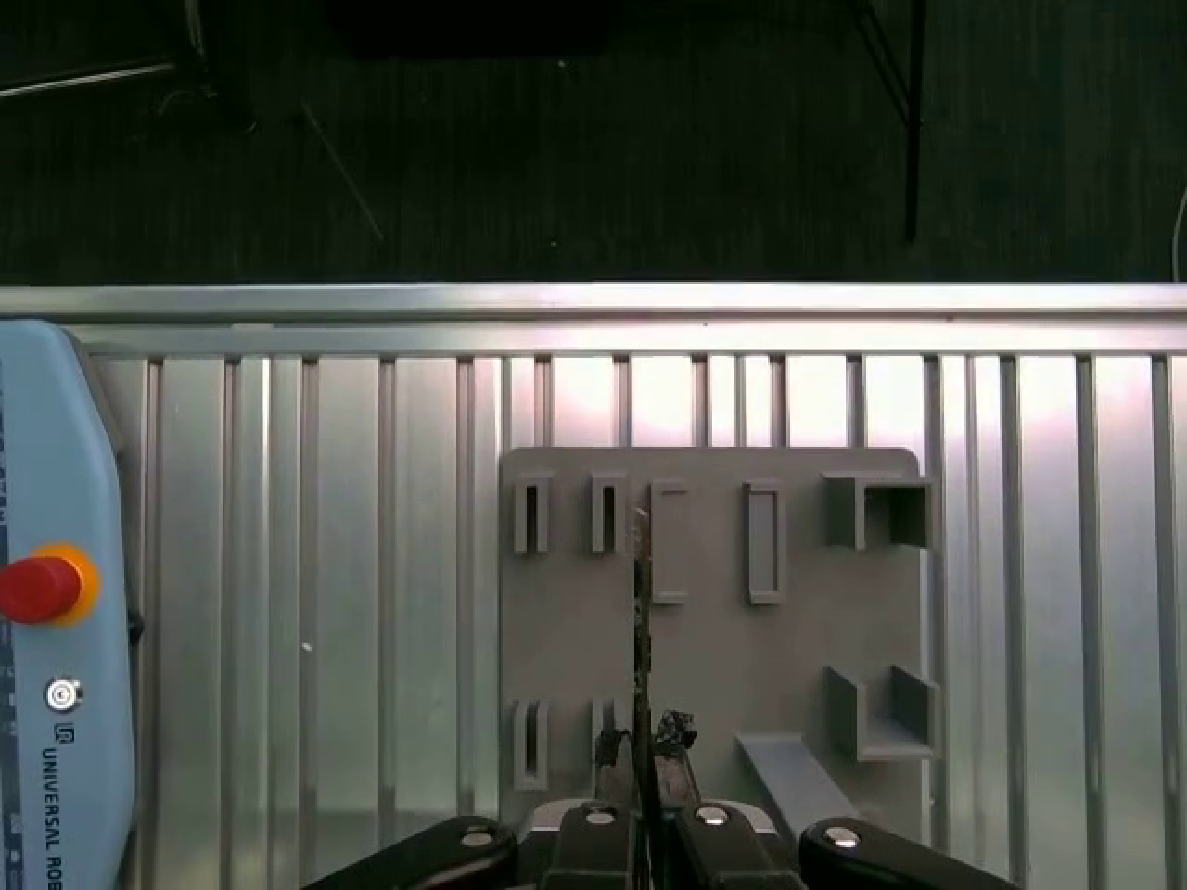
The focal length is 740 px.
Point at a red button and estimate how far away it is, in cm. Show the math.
Position in the image: (39, 584)
Edges: (40, 557), (40, 622)
Size in the image = 622 - 557 = 65 px
Real size ≈ 2.8 cm
Distance from the camera = focal length · real size / size in the image = 740 · 2.8 / 65 = 31.9 cm
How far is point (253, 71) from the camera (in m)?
1.171
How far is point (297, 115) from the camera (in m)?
1.167
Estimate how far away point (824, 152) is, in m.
1.166
